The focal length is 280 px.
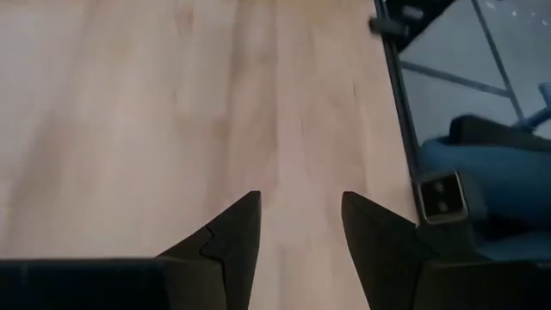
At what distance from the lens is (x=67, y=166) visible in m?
0.203

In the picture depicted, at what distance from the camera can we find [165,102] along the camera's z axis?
0.805ft

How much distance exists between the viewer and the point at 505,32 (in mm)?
2224

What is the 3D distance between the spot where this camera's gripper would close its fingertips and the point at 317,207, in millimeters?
146

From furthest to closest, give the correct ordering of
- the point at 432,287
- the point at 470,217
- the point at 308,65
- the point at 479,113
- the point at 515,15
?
1. the point at 515,15
2. the point at 479,113
3. the point at 308,65
4. the point at 470,217
5. the point at 432,287

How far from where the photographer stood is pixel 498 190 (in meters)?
0.599

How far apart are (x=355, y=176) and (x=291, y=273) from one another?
0.113 meters

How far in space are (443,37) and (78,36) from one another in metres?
2.265

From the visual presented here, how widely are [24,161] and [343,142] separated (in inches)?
10.44

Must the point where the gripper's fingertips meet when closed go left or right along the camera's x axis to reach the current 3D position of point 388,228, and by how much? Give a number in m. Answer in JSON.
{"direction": "right", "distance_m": 0.019}

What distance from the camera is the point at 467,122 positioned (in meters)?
0.730

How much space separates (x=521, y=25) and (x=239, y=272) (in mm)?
3297

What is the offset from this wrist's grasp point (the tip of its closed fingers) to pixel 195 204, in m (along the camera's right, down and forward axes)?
(-0.076, 0.018, 0.110)

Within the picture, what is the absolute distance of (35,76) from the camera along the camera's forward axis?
221mm

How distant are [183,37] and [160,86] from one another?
64mm

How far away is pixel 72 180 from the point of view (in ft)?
0.657

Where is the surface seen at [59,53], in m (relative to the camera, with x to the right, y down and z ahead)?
(-0.185, -0.088, 0.233)

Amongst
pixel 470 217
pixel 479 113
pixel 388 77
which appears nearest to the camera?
pixel 470 217

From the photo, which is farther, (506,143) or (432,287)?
(506,143)

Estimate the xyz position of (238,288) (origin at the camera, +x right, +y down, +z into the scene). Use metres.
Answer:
(-0.010, 0.034, 0.073)

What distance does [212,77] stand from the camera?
270mm

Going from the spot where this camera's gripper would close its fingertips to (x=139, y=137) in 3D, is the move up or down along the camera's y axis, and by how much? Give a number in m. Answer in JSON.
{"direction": "up", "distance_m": 0.036}

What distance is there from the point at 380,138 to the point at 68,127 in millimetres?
290

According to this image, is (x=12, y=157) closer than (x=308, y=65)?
Yes

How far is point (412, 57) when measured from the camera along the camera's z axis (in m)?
1.720

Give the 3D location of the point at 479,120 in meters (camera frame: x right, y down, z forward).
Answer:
(0.548, -0.101, 0.749)
